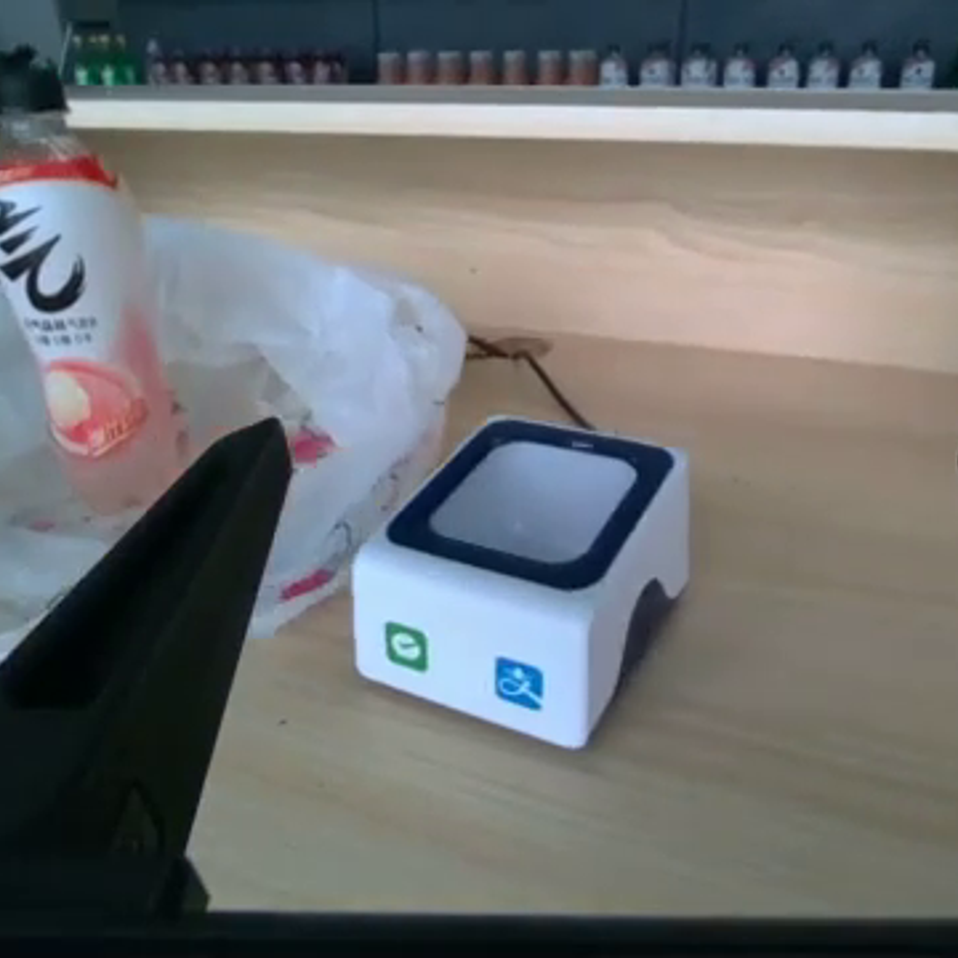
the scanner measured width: 0.11 meters
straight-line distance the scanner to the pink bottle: 0.26 meters
